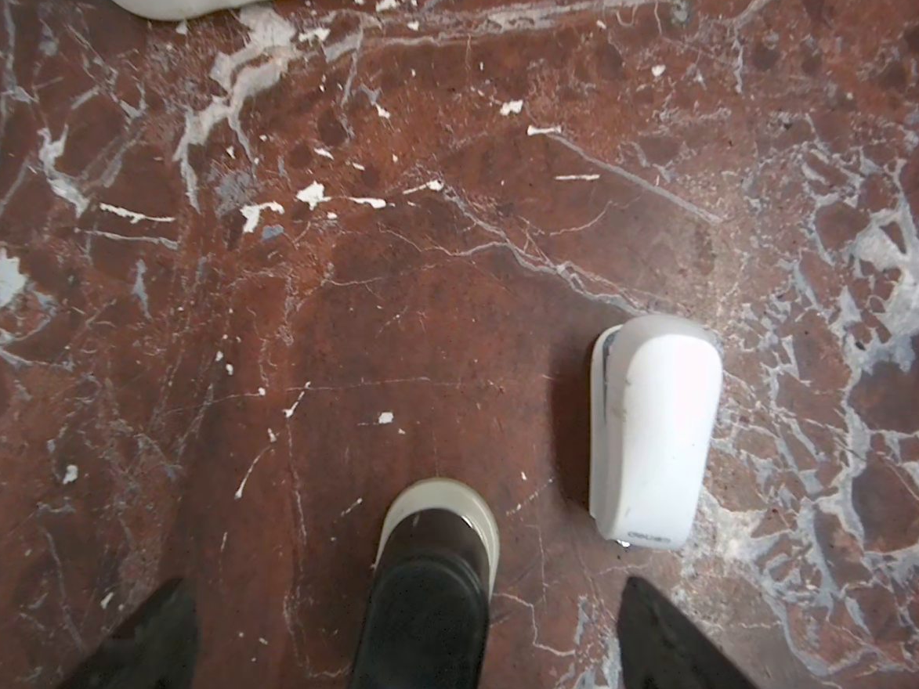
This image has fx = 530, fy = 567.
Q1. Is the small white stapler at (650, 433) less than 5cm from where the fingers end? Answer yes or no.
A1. no

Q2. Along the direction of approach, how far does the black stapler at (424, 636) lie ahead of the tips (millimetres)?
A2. 9mm

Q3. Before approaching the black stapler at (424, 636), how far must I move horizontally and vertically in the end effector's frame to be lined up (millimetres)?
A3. right 4mm, down 20mm

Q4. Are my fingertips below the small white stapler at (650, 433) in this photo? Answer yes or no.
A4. yes

